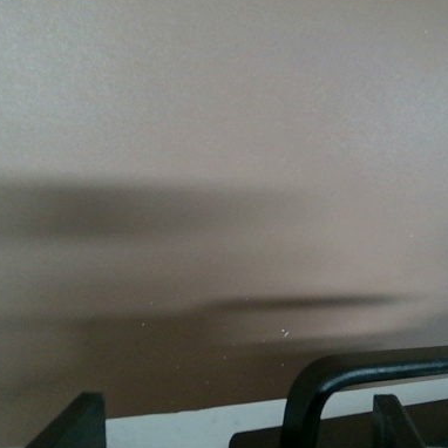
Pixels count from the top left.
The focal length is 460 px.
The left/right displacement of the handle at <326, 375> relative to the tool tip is 2.9cm to the right.
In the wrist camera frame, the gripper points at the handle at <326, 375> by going up.
